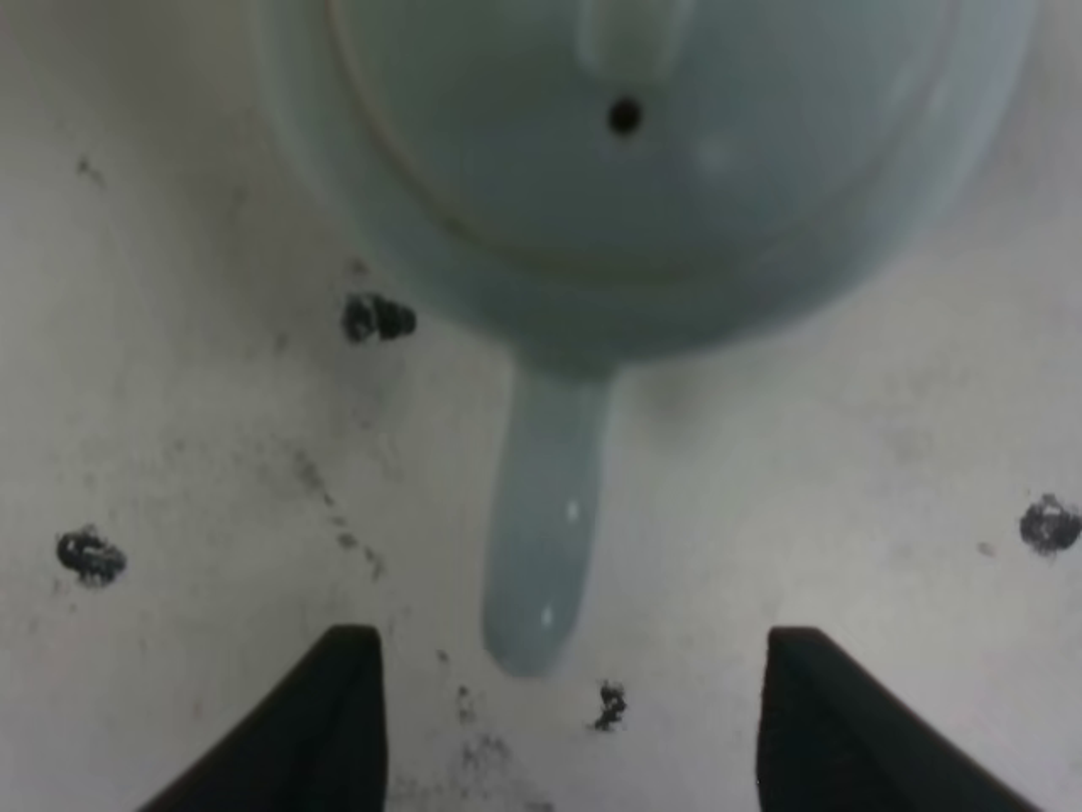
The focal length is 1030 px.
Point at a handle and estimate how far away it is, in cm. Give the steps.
Position in the image: (550, 469)
Edge pixels: (494, 513), (591, 527)
Apparent size = √((591 − 494)² + (527 − 513)²) = 98 px
Real size ≈ 1.6 cm
Distance from the camera = focal length × real size ÷ apparent size = 1030 × 1.6 ÷ 98 = 16.8 cm
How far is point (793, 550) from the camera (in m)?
0.169
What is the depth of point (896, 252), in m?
0.154
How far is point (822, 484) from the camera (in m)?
0.166
